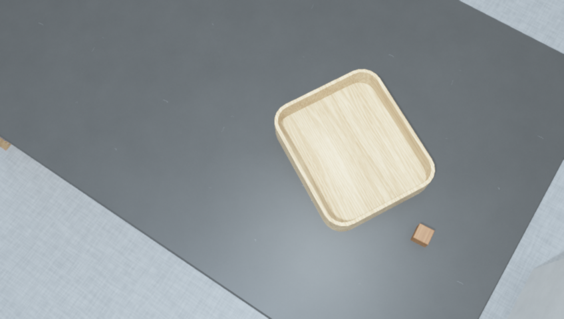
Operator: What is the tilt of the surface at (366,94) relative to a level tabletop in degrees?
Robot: 0°.
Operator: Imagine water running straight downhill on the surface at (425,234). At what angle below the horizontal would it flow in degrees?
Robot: 0°.
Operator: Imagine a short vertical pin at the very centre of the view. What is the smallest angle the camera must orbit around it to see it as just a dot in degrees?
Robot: 18°.
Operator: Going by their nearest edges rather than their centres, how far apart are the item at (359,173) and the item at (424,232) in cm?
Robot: 3.5 centimeters.
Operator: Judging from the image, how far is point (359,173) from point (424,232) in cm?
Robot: 11.3 centimeters.
